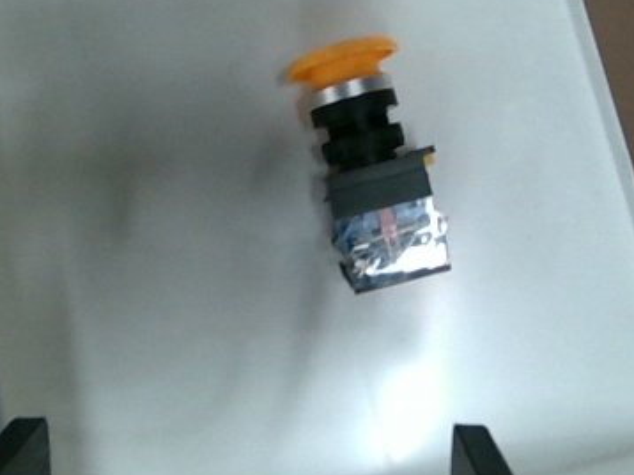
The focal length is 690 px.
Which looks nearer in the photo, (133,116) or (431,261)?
(431,261)

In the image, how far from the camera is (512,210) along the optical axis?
0.25m

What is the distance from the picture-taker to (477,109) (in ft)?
0.83

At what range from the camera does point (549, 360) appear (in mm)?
252

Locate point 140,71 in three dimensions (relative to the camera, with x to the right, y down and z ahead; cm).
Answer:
(-6.6, -6.2, 25.2)

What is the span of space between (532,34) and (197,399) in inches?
7.17

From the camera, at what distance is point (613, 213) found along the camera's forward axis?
25.2cm

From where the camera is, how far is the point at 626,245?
25.2 centimetres

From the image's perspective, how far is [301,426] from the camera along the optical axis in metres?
0.25

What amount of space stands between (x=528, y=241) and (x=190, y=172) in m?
0.13

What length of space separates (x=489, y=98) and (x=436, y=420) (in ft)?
0.39

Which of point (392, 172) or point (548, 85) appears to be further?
point (548, 85)

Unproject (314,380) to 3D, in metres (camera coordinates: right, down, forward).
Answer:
(-0.001, 0.051, 0.251)

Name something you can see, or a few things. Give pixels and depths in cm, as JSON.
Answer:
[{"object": "button", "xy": [374, 178], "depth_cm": 22.5}, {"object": "tray floor", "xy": [84, 208], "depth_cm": 25.2}]

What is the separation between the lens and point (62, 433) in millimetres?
249

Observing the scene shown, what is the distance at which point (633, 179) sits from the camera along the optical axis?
0.829 ft

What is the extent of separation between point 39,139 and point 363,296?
0.13 meters

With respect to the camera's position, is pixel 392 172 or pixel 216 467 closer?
pixel 392 172
